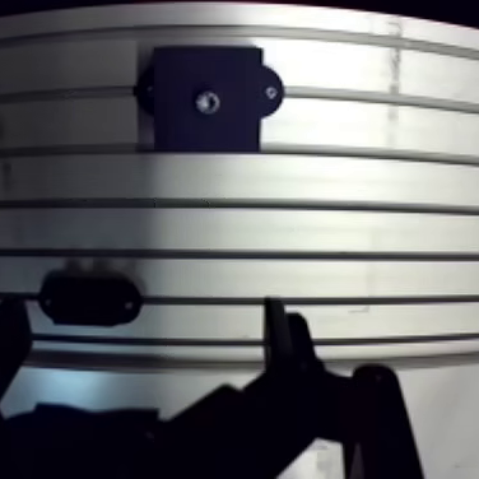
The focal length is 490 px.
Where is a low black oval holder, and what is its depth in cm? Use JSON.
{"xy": [89, 298], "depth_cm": 45.4}
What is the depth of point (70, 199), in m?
0.43
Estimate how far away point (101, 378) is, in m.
0.50
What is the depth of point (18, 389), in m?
0.51
